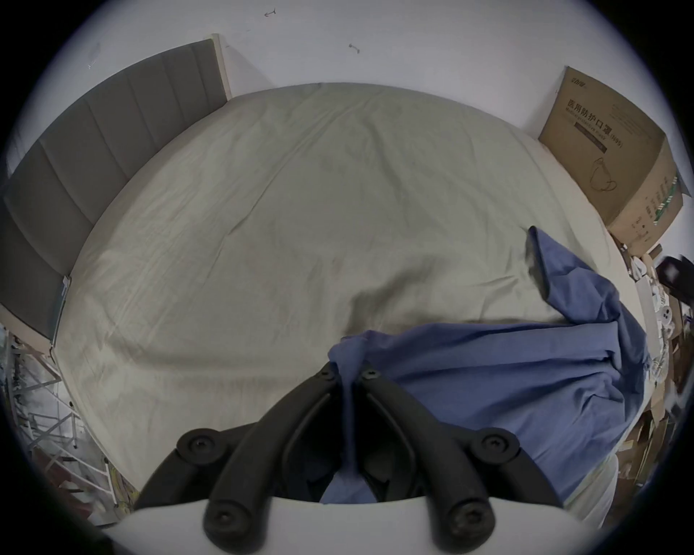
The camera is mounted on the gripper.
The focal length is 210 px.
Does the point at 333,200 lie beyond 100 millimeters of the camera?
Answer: Yes.
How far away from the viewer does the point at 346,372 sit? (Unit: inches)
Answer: 3.8
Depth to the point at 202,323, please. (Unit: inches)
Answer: 5.7
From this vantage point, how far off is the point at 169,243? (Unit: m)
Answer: 0.185
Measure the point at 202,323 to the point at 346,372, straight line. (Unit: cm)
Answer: 13.1
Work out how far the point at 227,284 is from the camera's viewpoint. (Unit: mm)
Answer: 162
